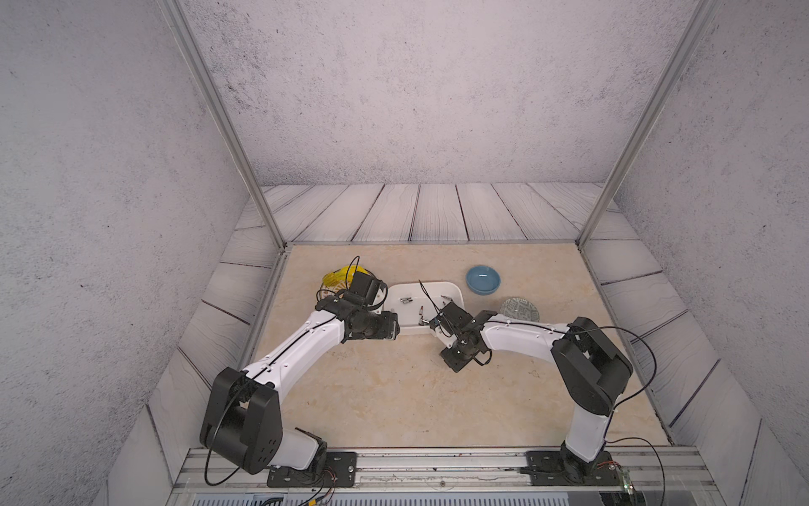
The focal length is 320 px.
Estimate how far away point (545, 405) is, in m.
0.843
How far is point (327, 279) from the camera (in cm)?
106.3
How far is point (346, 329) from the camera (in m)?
0.596
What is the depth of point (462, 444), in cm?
78.9
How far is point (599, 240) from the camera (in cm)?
116.8
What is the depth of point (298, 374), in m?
0.490
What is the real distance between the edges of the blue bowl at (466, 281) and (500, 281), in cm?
11.5
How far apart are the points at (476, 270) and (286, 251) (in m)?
0.739
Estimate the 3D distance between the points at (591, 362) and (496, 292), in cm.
54.3
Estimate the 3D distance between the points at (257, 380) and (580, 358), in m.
0.477
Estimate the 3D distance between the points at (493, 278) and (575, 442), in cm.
56.0
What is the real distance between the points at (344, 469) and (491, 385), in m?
0.426
